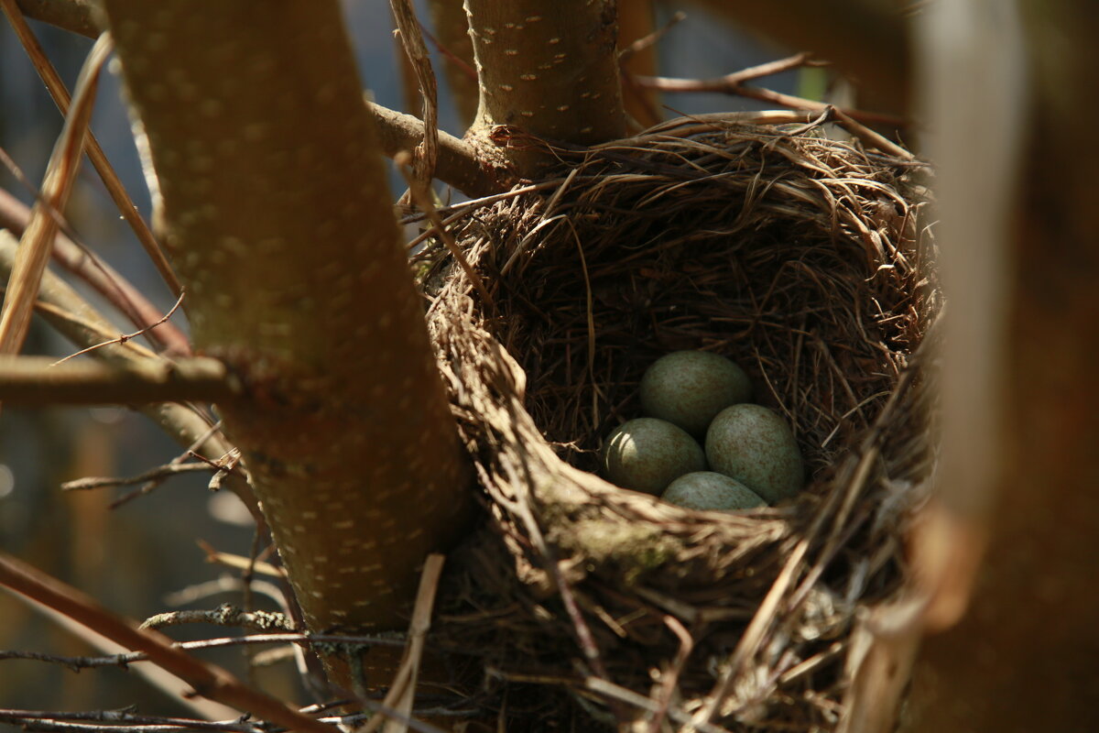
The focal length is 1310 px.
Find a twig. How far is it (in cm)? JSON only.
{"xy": [759, 94], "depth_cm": 37.7}
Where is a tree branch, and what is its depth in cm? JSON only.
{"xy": [449, 153], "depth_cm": 30.9}
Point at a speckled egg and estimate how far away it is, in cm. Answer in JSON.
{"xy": [692, 389], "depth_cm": 33.7}
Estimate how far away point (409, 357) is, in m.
0.236
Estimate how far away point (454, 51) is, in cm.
38.2
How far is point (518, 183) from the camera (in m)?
0.326
